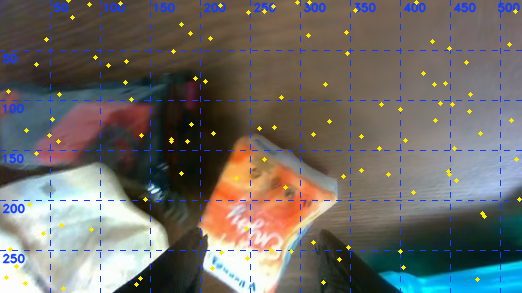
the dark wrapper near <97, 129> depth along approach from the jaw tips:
6.2 centimetres
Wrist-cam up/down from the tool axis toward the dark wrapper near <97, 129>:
up
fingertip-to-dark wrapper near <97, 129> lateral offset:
8.8 centimetres to the left
